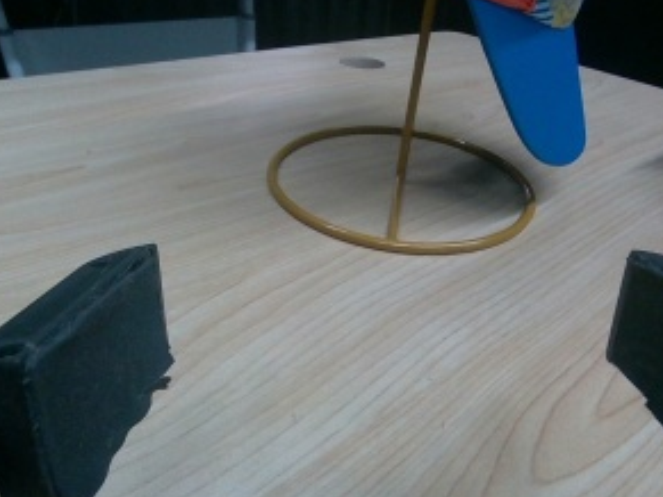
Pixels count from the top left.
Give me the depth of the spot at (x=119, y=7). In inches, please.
69.0 in
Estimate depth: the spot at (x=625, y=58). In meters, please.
1.331 m
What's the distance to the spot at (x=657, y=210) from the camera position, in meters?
0.293 m
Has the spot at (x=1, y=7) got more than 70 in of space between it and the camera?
nope
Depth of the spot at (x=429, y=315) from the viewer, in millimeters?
204 mm
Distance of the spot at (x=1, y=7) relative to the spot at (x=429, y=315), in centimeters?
162.1 cm
